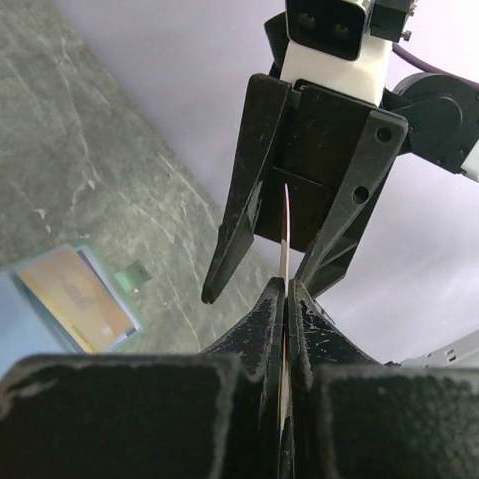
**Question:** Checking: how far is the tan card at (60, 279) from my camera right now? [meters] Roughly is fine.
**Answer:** Around 0.31 meters.

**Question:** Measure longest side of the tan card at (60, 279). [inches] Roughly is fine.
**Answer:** around 3 inches

